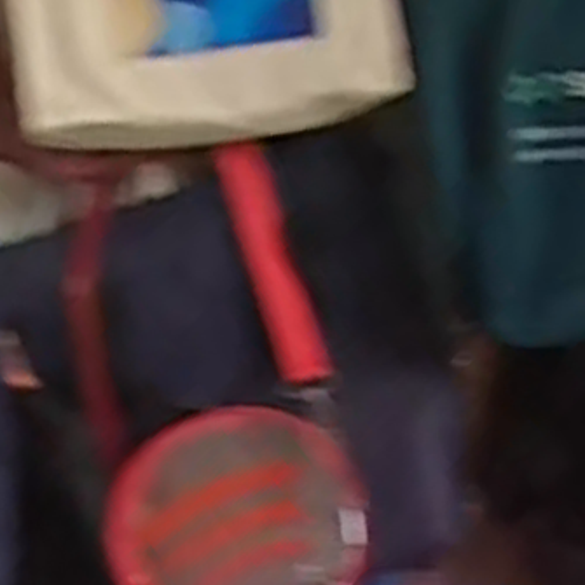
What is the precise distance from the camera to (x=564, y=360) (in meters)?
1.089

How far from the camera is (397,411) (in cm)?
114.4

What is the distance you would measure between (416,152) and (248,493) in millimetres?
319

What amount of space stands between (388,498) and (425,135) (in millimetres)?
360

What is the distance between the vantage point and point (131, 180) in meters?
1.075

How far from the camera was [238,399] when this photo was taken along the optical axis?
1.096 meters

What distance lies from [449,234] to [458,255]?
0.065 feet

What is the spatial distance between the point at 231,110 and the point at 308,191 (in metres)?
0.173

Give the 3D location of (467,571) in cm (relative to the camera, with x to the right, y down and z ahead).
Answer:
(16.8, 26.9, 118.1)

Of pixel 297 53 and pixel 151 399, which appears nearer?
pixel 297 53

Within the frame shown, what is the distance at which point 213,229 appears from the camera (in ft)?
3.531

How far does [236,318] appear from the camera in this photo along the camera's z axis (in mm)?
1088

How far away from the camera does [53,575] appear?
112.0cm

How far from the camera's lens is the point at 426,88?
998 millimetres

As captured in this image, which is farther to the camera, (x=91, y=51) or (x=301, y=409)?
(x=301, y=409)

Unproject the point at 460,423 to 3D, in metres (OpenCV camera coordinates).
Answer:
(0.155, 0.121, 1.145)

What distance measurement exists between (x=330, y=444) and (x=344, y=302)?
0.133 meters

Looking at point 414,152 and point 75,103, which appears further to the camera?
point 414,152

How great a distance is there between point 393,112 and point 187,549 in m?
0.417

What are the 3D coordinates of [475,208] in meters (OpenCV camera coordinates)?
(0.151, -0.069, 1.028)

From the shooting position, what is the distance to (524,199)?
100.8 centimetres
